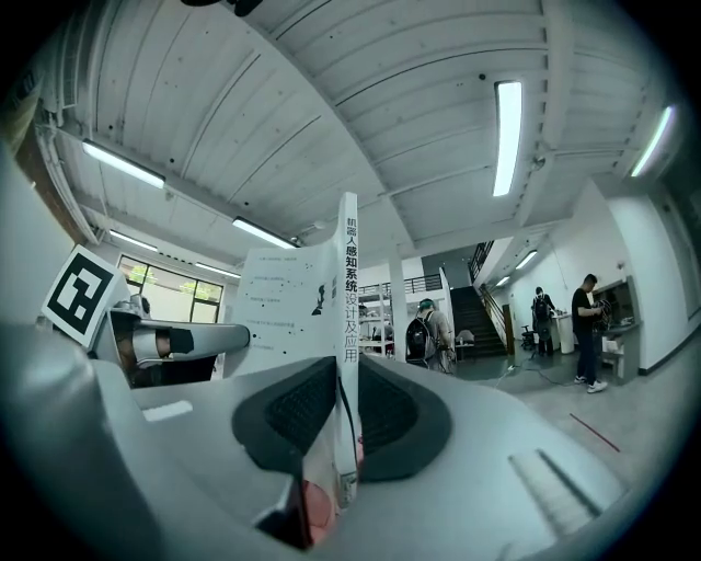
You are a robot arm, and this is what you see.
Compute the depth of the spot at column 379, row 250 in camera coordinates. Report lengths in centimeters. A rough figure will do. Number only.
346
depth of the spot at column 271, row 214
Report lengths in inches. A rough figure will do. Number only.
91
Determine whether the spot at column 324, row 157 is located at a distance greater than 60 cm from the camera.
Yes
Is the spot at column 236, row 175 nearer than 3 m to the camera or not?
Yes
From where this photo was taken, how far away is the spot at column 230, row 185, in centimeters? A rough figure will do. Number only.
170
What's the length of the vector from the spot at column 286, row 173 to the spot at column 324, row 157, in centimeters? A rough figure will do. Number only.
49
